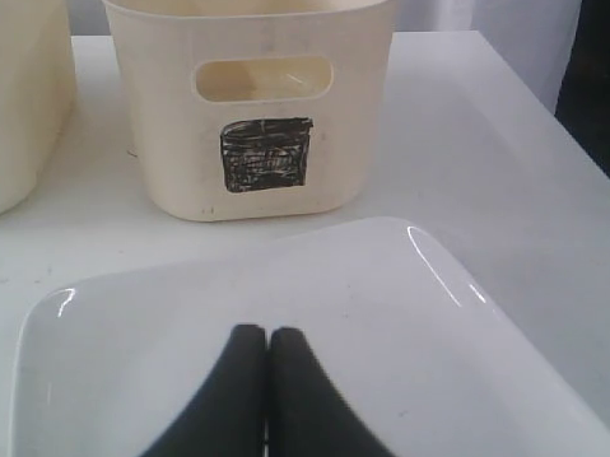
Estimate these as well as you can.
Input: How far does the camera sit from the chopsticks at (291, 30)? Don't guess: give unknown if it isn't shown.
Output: unknown
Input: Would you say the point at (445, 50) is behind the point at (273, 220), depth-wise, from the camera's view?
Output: Yes.
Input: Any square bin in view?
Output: Yes.
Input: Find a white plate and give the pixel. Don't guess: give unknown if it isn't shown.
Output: (371, 290)
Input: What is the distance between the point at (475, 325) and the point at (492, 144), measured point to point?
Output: Approximately 21 cm.
